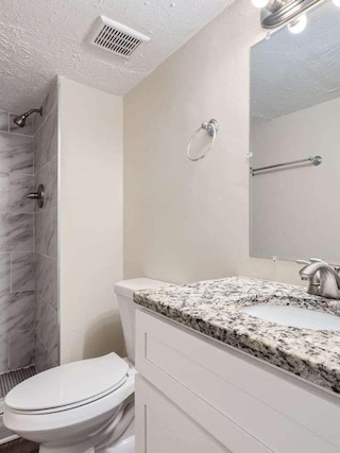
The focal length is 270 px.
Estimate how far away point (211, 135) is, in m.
1.240
